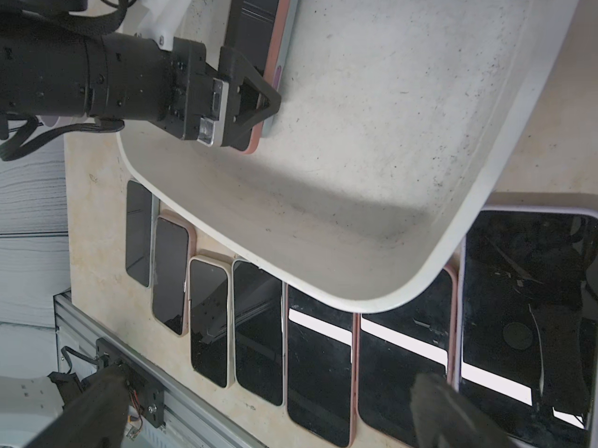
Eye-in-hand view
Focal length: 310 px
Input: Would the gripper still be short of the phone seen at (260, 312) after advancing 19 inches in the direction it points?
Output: No
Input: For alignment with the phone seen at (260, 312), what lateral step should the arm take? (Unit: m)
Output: Roughly 0.015 meters to the left.
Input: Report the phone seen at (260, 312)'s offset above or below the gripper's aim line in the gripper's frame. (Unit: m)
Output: The gripper should go 0.177 meters down.
